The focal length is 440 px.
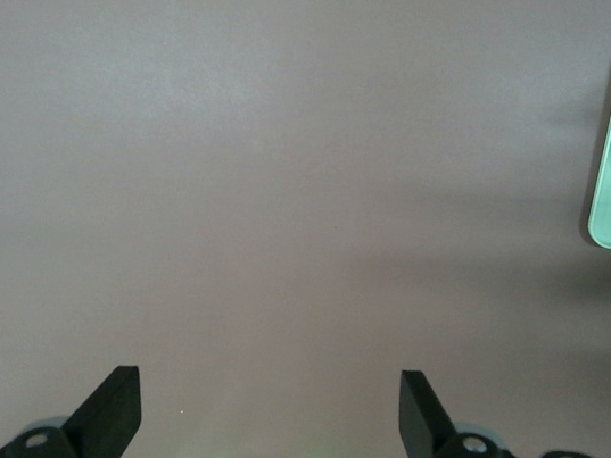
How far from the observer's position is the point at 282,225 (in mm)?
613

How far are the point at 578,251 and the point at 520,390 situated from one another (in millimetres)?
219

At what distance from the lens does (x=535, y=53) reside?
55.5cm

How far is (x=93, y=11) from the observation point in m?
0.564

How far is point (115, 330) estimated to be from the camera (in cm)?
65.6

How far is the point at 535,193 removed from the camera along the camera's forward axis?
59.1 cm

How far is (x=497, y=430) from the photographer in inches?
26.09

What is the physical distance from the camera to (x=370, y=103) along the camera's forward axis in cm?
57.5

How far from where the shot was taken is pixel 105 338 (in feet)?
2.165

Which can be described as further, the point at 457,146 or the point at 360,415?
the point at 360,415

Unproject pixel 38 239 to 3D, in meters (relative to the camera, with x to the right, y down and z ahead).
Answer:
(-0.389, 0.015, 0.631)

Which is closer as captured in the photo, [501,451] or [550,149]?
[501,451]

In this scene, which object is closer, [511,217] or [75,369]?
[511,217]

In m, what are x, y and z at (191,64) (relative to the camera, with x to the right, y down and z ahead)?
(-0.149, -0.216, 0.573)

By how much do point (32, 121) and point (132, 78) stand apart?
0.155m

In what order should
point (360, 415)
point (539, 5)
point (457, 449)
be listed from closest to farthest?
point (457, 449), point (539, 5), point (360, 415)

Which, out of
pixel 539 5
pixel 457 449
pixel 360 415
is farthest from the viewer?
pixel 360 415

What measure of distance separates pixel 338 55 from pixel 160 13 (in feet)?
0.771

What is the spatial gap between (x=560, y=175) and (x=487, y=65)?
175 mm

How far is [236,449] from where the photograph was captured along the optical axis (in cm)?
69.0

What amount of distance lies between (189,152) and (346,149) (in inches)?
8.37

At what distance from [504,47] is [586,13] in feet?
0.337

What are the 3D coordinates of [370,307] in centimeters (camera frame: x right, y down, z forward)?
(9.3, 11.2, 63.3)
